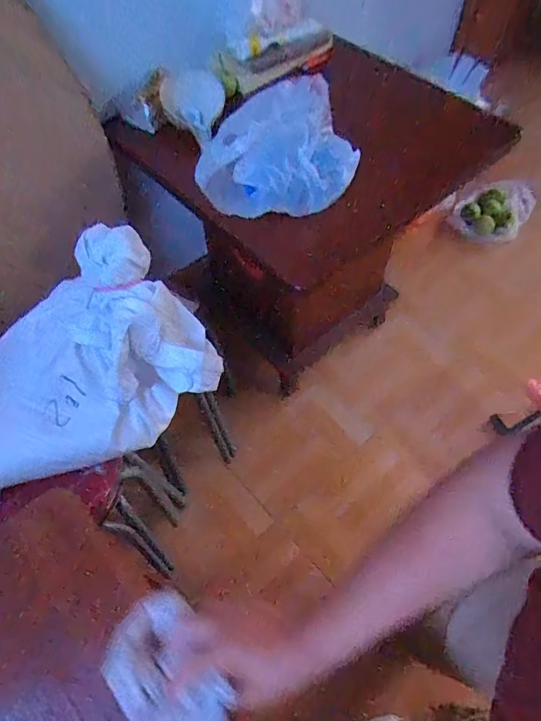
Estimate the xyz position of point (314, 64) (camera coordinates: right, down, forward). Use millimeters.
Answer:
(101, -675, 1166)

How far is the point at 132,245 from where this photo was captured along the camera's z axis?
0.701 m

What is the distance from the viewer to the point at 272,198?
86.1cm

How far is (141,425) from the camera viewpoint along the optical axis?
0.753 m

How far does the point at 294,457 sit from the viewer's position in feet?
4.845

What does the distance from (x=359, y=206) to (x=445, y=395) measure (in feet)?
2.461

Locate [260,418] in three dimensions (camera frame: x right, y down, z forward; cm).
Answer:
(-3.1, 18.8, 145.3)

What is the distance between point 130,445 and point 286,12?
34.45 inches

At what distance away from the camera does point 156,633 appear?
1.315 feet

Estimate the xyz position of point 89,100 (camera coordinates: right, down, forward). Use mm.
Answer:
(-362, -512, 985)

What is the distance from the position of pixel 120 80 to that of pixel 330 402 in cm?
96.7

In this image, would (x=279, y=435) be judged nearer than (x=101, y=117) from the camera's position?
No

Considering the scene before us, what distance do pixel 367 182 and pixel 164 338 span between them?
1.626 feet

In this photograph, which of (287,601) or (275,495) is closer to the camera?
(287,601)

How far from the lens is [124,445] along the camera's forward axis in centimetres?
74.3

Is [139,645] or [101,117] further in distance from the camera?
[101,117]

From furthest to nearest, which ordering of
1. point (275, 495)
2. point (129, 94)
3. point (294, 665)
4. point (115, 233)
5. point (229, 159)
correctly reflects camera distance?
point (275, 495) → point (129, 94) → point (229, 159) → point (115, 233) → point (294, 665)

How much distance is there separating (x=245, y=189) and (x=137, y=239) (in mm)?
249

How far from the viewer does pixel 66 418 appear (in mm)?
722

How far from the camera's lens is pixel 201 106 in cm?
99.3

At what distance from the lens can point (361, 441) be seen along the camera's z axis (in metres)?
1.525

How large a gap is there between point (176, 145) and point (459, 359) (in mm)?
978

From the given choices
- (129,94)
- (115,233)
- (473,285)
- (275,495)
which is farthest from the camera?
(473,285)
